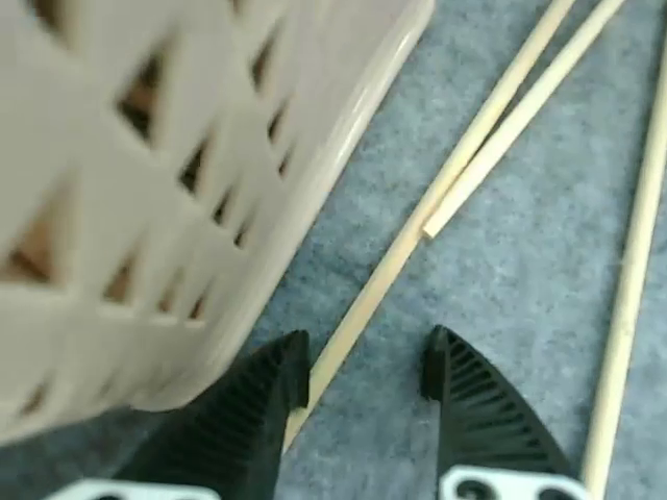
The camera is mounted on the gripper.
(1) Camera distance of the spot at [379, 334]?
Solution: Estimated at 14.1 cm.
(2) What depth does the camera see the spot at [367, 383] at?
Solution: It's roughly 13.8 cm from the lens.
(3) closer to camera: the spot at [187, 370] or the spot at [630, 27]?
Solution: That would be the spot at [187, 370].
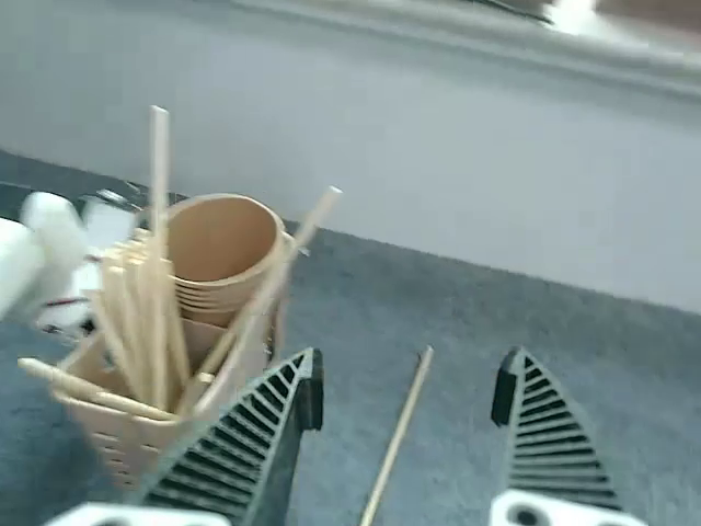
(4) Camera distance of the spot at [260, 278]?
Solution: Estimated at 28.7 cm.
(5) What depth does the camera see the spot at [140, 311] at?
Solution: It's roughly 25.7 cm from the lens.
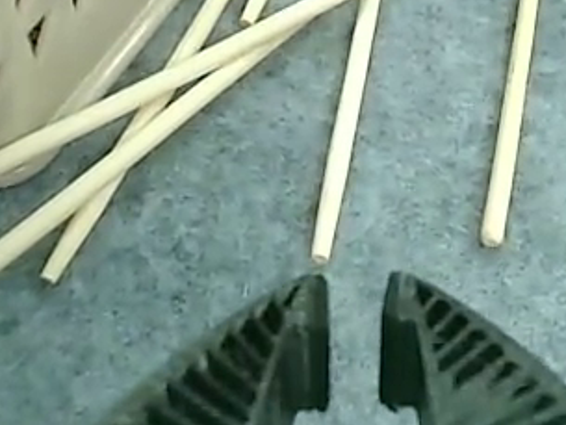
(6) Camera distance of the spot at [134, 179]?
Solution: Estimated at 21.6 cm.
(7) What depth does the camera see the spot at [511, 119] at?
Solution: It's roughly 22.4 cm from the lens.
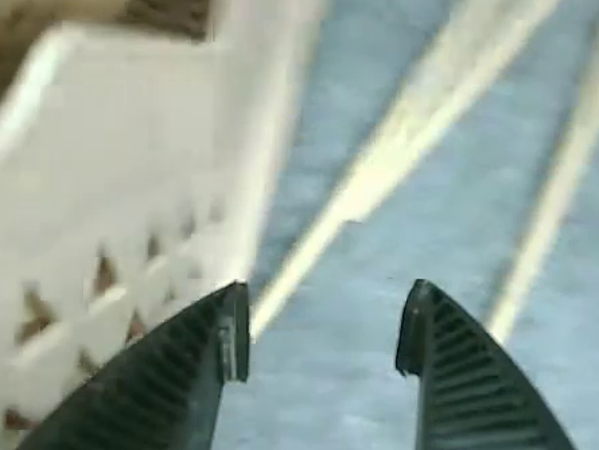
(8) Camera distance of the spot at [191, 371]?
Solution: Estimated at 10.3 cm.
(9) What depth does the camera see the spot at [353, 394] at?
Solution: It's roughly 20.8 cm from the lens.
